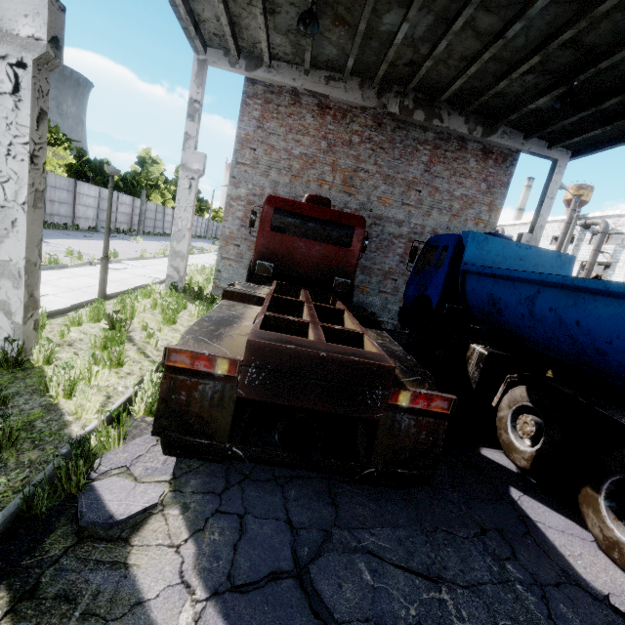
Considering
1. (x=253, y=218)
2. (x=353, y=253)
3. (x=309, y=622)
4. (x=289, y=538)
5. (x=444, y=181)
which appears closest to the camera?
(x=309, y=622)

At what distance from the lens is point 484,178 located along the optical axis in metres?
12.1

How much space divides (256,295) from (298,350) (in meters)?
3.37

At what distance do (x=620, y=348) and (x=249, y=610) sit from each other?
193 inches

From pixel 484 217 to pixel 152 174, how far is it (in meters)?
41.6

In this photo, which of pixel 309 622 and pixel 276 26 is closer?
pixel 309 622

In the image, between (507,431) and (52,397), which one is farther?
(507,431)

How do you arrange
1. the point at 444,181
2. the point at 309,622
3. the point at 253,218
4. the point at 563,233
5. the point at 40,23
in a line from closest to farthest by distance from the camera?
the point at 309,622
the point at 40,23
the point at 253,218
the point at 444,181
the point at 563,233

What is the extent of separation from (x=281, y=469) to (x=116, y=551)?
1704mm

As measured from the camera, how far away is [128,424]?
3.48 meters

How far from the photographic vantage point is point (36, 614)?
6.40 feet

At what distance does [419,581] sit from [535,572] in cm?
135

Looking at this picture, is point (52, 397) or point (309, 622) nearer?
point (309, 622)

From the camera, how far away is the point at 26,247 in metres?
4.40

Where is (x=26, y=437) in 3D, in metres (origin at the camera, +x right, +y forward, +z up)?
(-2.84, 3.10, -1.24)

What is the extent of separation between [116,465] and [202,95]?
37.6ft

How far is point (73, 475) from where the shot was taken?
2.81 metres

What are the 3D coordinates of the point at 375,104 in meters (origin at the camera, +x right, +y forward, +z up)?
(2.14, 10.63, 7.06)

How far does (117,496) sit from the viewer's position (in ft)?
9.16

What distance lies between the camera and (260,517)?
9.77ft

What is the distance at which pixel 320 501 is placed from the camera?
10.9 feet

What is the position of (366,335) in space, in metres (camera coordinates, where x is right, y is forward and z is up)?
(0.68, 3.89, -0.29)

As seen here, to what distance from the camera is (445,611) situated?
97.5 inches
